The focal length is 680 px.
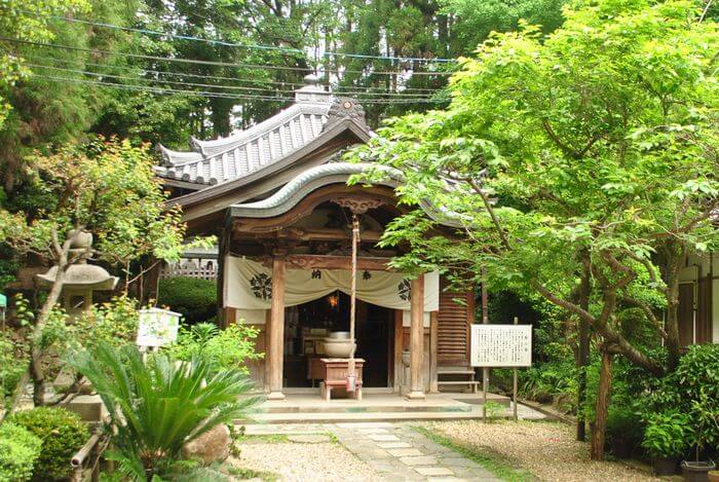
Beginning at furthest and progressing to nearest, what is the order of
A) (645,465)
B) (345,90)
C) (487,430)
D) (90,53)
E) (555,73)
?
(345,90) → (90,53) → (487,430) → (645,465) → (555,73)

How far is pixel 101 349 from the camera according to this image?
6.64m

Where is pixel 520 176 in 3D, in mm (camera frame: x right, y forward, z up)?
(1967, 8367, 792)

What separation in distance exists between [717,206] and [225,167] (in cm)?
1028

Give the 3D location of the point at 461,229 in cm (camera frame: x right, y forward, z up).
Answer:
(194, 1299, 21)

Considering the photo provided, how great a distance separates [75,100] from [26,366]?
30.9ft

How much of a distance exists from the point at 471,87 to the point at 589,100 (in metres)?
1.37

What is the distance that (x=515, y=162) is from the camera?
27.3ft

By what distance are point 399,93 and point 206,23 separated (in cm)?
738

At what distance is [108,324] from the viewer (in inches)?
281

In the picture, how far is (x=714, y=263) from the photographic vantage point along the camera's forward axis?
37.6 ft

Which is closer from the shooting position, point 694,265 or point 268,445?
point 268,445

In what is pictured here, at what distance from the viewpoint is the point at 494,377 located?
16438 millimetres

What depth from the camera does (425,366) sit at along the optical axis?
1456 centimetres

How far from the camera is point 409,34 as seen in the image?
22656 mm

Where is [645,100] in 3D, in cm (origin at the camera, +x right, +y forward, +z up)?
(324, 774, 159)

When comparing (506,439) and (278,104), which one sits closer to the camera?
(506,439)

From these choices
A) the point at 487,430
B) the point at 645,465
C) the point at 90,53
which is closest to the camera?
the point at 645,465

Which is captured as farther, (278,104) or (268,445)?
(278,104)

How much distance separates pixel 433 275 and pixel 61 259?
8475mm

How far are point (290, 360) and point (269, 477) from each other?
7.90m

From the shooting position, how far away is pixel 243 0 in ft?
82.4

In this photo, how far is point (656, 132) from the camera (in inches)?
304
